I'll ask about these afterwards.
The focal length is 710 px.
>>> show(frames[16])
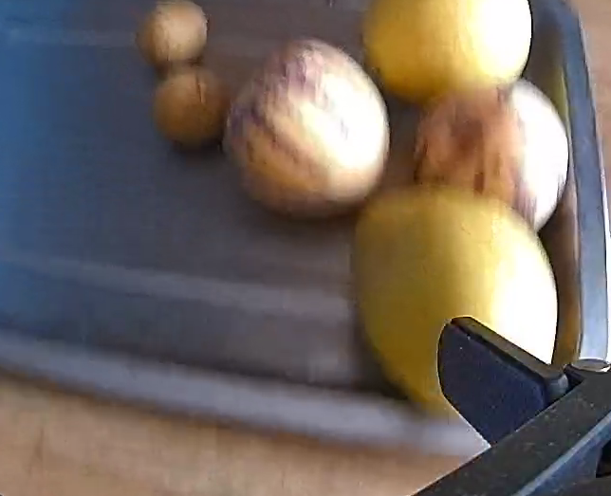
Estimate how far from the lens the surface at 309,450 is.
20.9 centimetres
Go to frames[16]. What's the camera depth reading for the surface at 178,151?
26.2 centimetres
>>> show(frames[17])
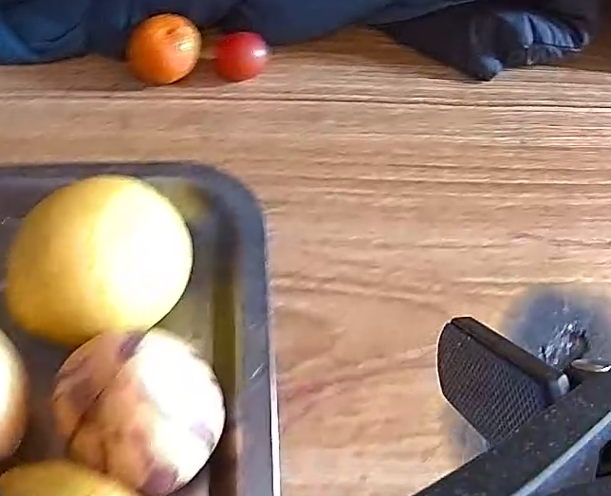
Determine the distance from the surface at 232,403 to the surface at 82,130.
15.8 centimetres
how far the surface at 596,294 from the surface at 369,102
13.8 centimetres
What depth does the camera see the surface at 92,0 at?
32.7 centimetres
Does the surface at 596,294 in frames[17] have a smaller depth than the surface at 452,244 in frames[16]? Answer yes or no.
no
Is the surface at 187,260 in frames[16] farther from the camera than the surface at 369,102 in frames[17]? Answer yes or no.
no
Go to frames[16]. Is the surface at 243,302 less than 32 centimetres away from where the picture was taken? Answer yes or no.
yes
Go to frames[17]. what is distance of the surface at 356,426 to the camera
23.2 centimetres
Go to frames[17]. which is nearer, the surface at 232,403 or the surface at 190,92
the surface at 232,403
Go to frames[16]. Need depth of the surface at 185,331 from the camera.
22.8 centimetres
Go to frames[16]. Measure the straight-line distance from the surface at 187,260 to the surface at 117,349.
3.9 centimetres
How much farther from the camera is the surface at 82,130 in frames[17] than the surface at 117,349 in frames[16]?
8.7 centimetres
